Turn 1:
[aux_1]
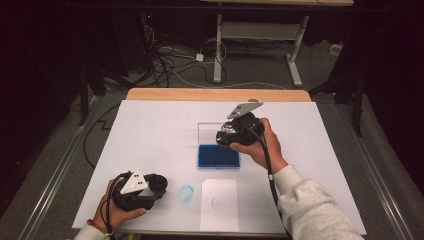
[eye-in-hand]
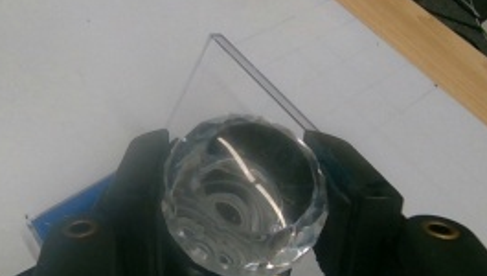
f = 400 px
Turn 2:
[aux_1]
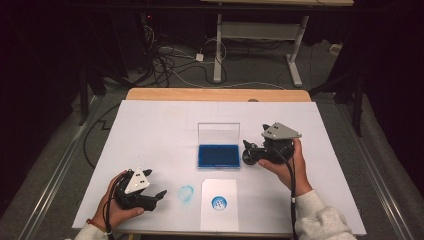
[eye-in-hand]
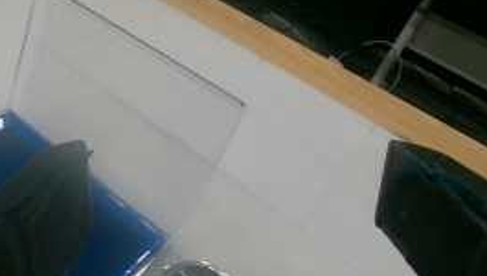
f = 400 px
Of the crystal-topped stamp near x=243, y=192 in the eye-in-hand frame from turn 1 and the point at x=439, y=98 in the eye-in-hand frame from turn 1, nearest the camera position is the crystal-topped stamp near x=243, y=192 in the eye-in-hand frame from turn 1.
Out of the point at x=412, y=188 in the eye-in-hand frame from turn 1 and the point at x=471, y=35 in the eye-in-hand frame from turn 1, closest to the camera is the point at x=412, y=188 in the eye-in-hand frame from turn 1.
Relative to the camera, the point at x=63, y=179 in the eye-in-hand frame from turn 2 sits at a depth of 75 millimetres.
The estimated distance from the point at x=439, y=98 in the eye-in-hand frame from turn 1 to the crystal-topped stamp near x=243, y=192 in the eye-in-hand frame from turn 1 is 294 millimetres.
